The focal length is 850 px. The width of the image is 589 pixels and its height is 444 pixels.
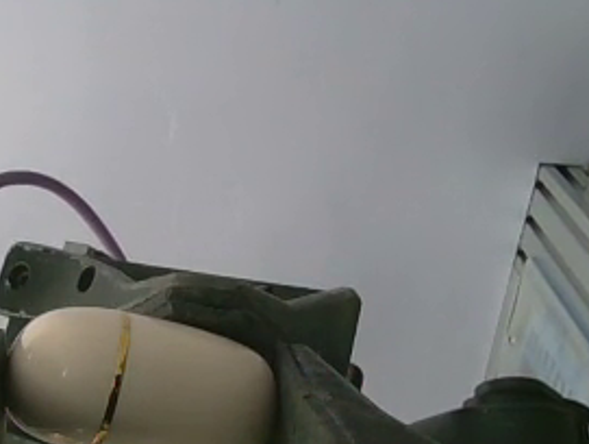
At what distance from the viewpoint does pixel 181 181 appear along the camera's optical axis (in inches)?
25.82

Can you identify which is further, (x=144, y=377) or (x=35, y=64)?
(x=35, y=64)

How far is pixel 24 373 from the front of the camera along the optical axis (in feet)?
0.401

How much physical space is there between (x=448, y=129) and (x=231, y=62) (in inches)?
6.65

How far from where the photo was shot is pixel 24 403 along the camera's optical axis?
0.401 ft

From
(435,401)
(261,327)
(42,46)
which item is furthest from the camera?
(435,401)

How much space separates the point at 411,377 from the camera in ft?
2.492

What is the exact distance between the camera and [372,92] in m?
0.639

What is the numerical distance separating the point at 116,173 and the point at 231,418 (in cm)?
54.1

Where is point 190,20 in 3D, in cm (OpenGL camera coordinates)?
(-7.4, 14.1, -60.1)

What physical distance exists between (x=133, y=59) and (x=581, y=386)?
1.235 feet

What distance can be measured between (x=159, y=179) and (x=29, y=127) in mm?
107

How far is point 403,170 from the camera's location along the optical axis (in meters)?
0.670

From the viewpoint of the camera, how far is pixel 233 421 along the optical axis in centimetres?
12.6

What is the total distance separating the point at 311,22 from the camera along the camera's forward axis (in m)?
0.611

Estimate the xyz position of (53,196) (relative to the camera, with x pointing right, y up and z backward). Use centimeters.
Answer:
(-18.9, 2.0, -65.0)

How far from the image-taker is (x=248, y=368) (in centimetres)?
13.1

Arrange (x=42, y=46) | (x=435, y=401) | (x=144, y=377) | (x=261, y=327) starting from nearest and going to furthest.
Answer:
(x=144, y=377), (x=261, y=327), (x=42, y=46), (x=435, y=401)

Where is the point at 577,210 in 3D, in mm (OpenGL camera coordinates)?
(189, 7, -617)

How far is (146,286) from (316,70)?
0.474m

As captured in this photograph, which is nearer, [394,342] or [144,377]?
[144,377]

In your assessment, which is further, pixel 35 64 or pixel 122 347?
pixel 35 64

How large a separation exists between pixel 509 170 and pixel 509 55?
0.295ft
